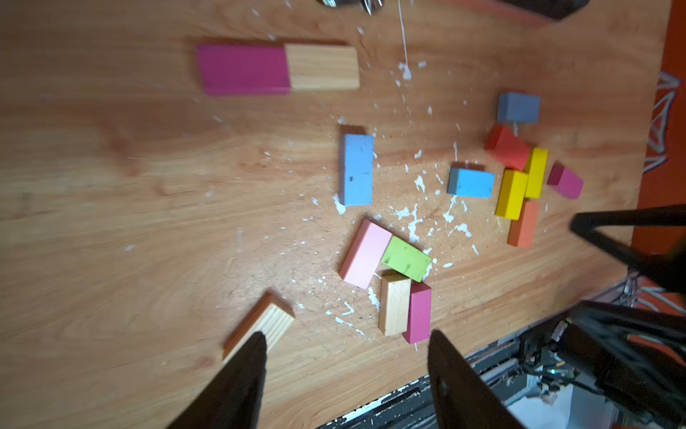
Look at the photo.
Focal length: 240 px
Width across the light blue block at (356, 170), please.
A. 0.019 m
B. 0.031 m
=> B
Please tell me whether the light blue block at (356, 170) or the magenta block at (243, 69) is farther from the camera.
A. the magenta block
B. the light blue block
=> B
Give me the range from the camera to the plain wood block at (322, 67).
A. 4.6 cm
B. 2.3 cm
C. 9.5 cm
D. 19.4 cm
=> D
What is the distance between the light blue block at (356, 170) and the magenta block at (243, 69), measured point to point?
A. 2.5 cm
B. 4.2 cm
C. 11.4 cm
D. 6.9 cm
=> C
